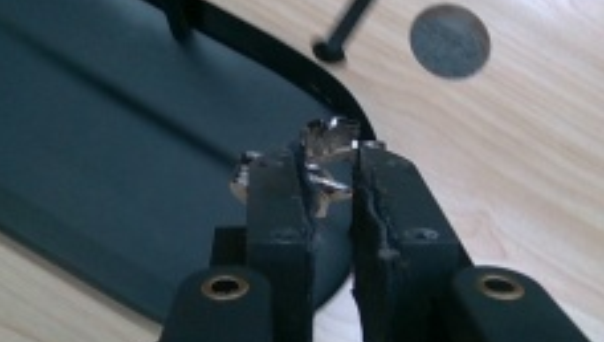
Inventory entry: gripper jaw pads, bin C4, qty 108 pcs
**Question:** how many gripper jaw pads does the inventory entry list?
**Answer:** The entry lists 108 pcs of gripper jaw pads.

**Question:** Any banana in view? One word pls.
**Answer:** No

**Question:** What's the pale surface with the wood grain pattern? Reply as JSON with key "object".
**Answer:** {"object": "tabletop"}

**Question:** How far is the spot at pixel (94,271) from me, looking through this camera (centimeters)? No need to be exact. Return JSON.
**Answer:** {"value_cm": 29}

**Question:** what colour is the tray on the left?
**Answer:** The tray is a dark blue-grey.

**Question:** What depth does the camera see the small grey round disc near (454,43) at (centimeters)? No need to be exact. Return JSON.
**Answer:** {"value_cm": 35}

